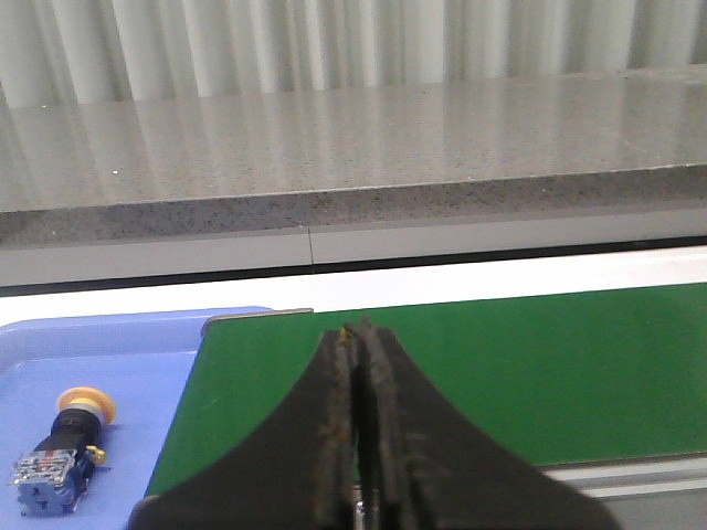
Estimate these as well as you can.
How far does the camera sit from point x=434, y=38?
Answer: 105 centimeters
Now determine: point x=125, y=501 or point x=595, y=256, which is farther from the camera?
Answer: point x=595, y=256
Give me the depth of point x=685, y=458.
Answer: 25 centimeters
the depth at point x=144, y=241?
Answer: 56 centimeters
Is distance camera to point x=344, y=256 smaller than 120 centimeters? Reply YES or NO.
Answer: YES
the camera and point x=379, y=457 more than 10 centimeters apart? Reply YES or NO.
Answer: NO
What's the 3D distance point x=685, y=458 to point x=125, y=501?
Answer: 31 centimeters
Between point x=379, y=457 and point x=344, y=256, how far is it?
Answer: 51 centimeters
